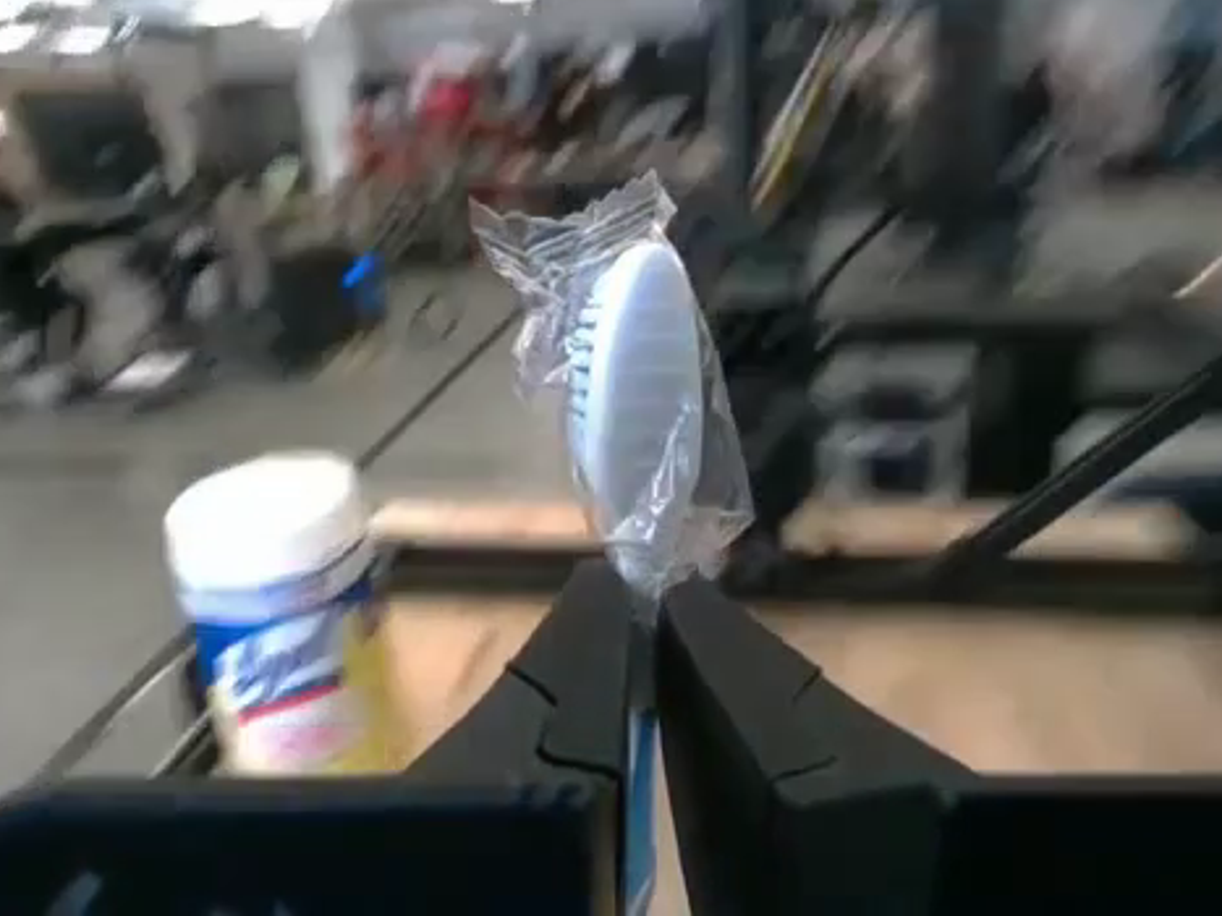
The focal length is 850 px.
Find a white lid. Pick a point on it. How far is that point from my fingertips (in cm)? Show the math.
Where the fingertips would meet: pixel (637, 601), depth ≈ 11.0 cm
White lid: pixel (265, 522), depth ≈ 44.1 cm
Ahead = object depth - fingertip depth = 44.1 - 11.0 = 33.1 cm
Right of the fingertips ≈ -16.3 cm
Down from the fingertips ≈ 1.7 cm
Straight-line distance = √(ahead² + right² + down²) = √(33.1² + (-16.3)² + 1.7²) = 36.9 cm
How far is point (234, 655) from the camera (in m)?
0.458
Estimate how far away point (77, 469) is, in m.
3.531
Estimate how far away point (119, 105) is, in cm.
370.4
